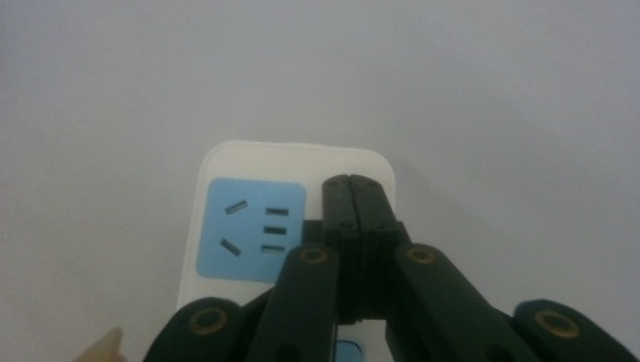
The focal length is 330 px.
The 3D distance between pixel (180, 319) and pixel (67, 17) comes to 7.4 inches.
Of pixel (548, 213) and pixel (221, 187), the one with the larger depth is pixel (548, 213).
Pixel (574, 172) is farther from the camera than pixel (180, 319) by 3.6 inches.
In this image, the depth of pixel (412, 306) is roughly 2.5 inches.
